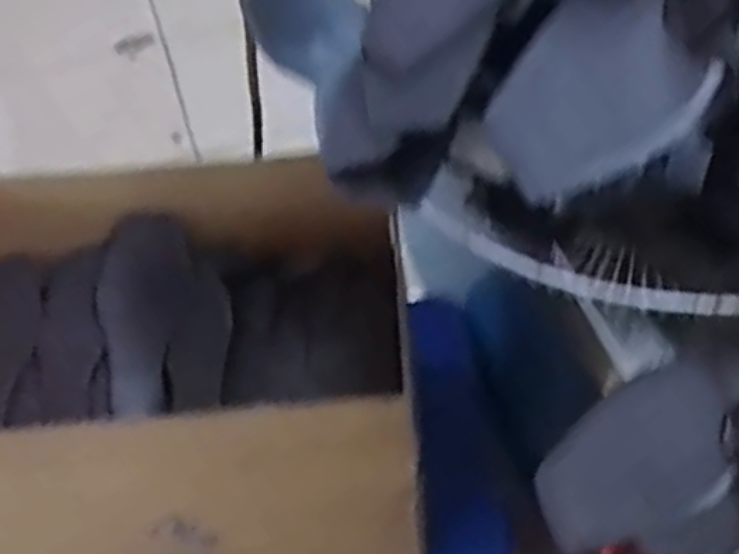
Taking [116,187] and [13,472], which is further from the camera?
[116,187]

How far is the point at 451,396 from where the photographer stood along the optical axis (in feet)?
3.67

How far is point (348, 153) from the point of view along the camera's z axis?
49.3 centimetres

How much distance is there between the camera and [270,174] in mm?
843

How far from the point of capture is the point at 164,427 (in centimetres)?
66.8

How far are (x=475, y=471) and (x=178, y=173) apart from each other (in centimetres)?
55.2

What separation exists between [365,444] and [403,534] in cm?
21.1

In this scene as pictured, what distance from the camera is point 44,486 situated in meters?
0.74

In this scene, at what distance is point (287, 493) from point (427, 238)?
45.6cm

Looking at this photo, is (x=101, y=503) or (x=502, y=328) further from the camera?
(x=502, y=328)

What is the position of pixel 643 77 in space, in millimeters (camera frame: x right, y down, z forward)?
(139, -100, 429)

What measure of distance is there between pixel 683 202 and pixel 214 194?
1.584 feet

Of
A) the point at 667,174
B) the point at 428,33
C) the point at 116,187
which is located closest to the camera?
the point at 667,174

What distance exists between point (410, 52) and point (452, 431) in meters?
0.72

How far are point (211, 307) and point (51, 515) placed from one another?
0.761 ft

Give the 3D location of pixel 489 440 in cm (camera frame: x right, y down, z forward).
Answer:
(15.9, 21.5, 111.3)

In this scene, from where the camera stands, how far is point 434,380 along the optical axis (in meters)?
1.12

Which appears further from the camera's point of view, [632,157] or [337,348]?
[337,348]

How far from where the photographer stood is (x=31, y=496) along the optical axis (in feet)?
2.45

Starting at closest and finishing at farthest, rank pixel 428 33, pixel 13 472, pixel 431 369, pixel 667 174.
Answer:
1. pixel 667 174
2. pixel 428 33
3. pixel 13 472
4. pixel 431 369

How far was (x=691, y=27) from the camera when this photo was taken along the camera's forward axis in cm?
42.2

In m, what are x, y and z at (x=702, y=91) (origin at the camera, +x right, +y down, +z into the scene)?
(0.164, -0.091, 0.416)

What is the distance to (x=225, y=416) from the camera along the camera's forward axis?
661 mm
